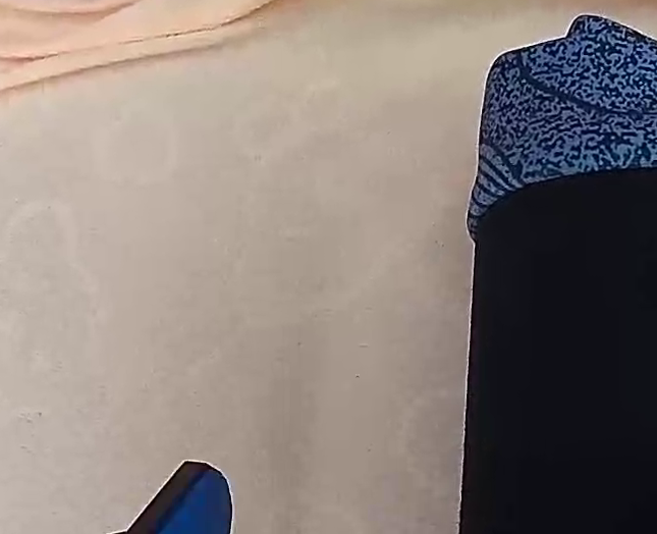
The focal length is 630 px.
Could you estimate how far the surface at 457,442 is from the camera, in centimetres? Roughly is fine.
roughly 18 cm

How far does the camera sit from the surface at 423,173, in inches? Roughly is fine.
roughly 8 in

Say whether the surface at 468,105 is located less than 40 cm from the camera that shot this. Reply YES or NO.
YES

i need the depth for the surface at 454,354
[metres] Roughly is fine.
roughly 0.18 m

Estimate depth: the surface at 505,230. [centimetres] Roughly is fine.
roughly 12 cm

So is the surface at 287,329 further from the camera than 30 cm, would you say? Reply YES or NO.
NO

